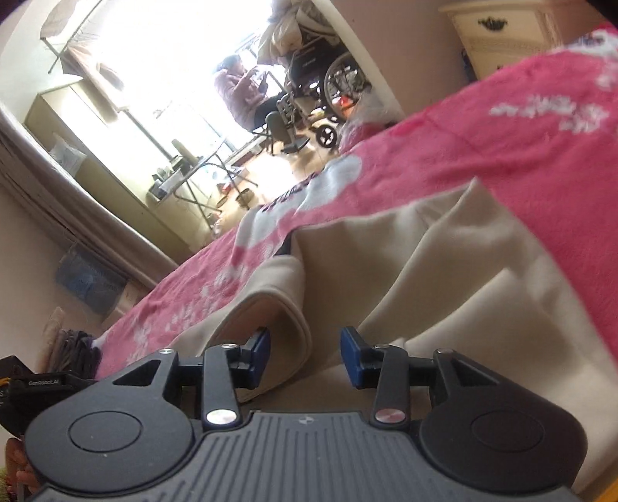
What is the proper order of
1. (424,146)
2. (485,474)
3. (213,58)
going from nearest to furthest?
(485,474) < (424,146) < (213,58)

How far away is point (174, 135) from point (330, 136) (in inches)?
58.62

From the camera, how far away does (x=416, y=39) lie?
88.1 centimetres

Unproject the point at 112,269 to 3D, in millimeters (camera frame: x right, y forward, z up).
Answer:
(-1101, 1376, -27)

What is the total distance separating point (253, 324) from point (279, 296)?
21mm

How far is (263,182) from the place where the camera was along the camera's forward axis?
215.7 cm

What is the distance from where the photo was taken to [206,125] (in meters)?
2.631

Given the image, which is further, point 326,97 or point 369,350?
point 326,97

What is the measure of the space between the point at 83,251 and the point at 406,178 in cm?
165.9

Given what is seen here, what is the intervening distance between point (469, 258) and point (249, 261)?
0.237m

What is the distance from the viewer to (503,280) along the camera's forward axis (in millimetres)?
115

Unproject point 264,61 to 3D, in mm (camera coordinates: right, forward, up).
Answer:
(-244, 1376, 1188)

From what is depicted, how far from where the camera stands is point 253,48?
2.165m

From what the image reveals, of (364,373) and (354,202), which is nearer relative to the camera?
(364,373)

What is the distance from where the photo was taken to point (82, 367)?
415mm

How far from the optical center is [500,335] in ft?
0.343

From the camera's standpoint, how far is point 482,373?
70 millimetres

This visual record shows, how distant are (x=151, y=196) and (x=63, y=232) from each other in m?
0.678

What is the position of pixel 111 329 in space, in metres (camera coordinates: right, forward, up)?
(-0.432, 0.523, -0.142)

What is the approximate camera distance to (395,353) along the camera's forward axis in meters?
0.094

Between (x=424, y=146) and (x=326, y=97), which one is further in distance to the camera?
(x=326, y=97)

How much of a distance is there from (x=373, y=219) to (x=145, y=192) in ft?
6.302

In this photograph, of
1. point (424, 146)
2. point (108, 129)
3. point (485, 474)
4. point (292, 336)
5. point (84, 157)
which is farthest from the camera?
point (108, 129)
